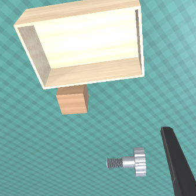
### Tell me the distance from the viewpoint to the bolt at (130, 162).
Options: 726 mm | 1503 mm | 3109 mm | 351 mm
351 mm

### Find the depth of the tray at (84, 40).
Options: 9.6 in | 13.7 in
9.6 in

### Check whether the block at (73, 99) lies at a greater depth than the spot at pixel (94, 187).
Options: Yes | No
No

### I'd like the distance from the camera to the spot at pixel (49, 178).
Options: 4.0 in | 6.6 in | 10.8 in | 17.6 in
17.6 in

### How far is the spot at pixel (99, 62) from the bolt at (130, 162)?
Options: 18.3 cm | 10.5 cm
18.3 cm

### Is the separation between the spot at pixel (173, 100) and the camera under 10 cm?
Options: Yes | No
No

